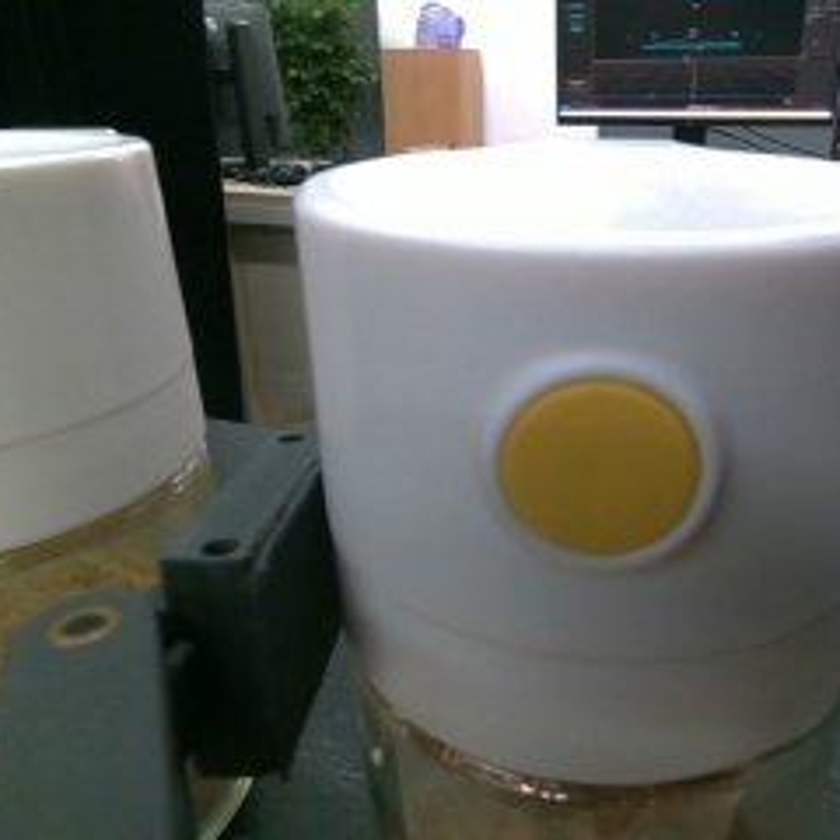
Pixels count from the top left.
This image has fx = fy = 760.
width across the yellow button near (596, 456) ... 1.4 centimeters
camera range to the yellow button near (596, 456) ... 5.5 centimeters
